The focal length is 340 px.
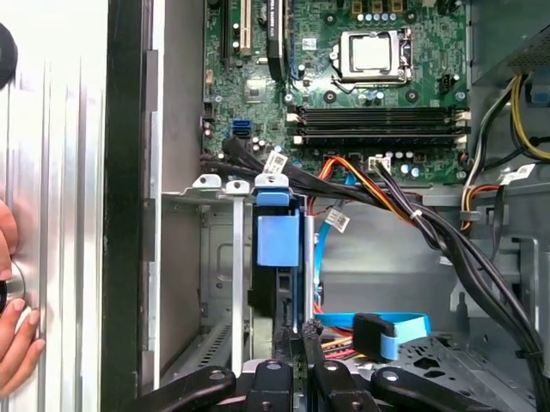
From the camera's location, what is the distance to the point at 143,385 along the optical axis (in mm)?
167

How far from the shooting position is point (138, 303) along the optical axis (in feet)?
0.539

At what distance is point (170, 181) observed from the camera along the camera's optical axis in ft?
0.789

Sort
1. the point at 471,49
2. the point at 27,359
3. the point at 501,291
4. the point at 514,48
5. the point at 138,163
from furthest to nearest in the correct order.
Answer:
the point at 27,359
the point at 471,49
the point at 514,48
the point at 501,291
the point at 138,163

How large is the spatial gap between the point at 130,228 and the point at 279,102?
204 mm

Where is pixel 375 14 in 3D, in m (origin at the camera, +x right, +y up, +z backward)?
(0.093, 0.183, -0.314)

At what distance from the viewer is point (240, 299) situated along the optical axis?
7.08 inches

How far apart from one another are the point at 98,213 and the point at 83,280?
0.071 metres

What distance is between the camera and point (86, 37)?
354 mm

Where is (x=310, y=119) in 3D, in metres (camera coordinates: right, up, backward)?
(0.032, 0.081, -0.307)

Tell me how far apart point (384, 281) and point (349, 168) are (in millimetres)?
124

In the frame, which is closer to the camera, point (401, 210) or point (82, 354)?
point (401, 210)

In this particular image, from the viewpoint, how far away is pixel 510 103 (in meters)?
0.287

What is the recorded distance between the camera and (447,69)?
1.017 ft

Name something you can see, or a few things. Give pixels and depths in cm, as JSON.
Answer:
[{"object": "disk", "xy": [277, 236], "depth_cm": 17.7}]

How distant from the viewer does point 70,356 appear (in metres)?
0.348

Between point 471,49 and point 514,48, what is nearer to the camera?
point 514,48

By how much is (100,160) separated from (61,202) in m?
0.060
